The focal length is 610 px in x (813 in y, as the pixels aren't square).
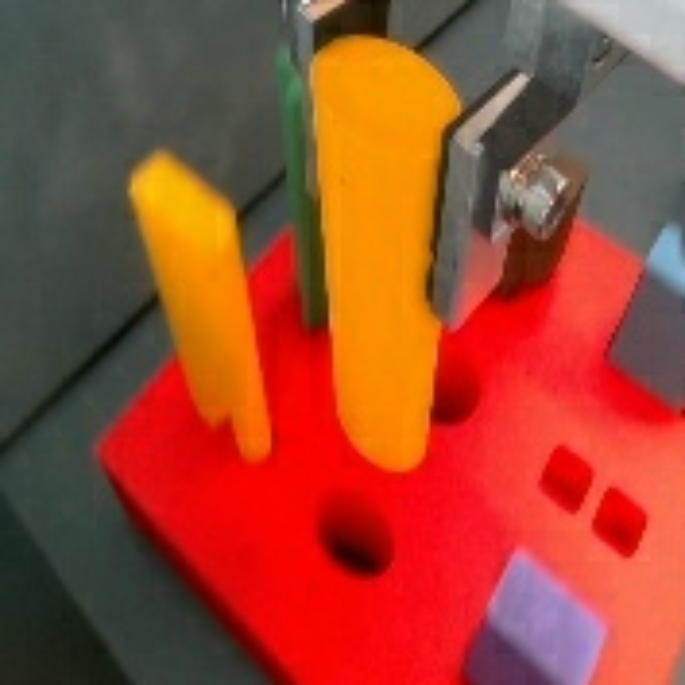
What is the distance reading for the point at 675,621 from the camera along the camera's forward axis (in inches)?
9.02

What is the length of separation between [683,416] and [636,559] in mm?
62

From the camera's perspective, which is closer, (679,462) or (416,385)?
(416,385)

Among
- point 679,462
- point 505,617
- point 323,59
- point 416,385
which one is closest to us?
point 323,59

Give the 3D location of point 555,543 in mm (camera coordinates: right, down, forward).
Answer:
(87, 62, 245)

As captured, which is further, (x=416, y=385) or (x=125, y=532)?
(x=125, y=532)

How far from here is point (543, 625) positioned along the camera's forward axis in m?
0.18

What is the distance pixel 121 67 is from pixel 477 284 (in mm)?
296

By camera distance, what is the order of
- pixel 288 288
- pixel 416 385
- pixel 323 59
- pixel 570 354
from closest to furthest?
pixel 323 59 → pixel 416 385 → pixel 570 354 → pixel 288 288

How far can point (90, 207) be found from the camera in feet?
1.14

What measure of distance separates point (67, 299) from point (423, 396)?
0.817 feet

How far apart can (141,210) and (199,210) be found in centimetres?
2.3

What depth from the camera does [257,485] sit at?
261 mm

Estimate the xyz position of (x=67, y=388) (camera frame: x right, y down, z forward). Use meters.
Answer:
(-0.155, 0.020, 0.345)

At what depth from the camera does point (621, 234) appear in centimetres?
39.3

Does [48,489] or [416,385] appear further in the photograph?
[48,489]

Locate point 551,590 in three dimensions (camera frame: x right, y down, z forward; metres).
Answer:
(0.065, 0.058, 0.186)

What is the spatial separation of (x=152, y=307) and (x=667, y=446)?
28.6cm

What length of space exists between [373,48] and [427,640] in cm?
16.7

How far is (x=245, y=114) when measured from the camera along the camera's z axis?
40.1 centimetres

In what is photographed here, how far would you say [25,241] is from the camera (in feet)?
1.08

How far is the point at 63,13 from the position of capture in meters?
0.34

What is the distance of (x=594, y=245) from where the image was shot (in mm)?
320
